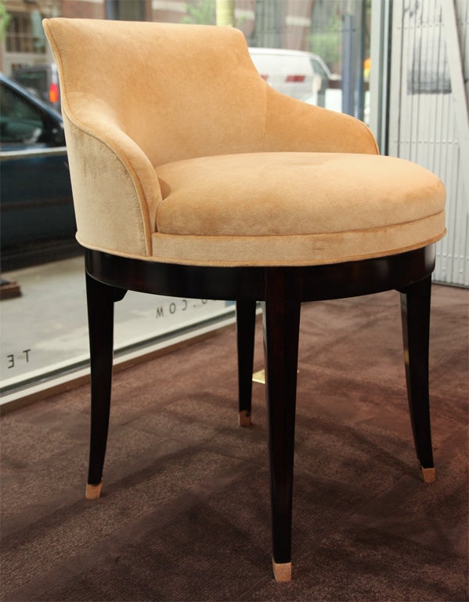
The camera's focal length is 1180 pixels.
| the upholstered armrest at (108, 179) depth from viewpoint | 166 centimeters |
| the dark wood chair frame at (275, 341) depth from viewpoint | 163 centimeters |
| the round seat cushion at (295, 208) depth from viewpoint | 156 centimeters |
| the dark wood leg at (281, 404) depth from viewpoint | 165 centimeters |
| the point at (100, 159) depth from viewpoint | 167 centimeters |
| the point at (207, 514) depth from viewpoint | 189 centimeters |
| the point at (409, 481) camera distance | 200 centimeters |
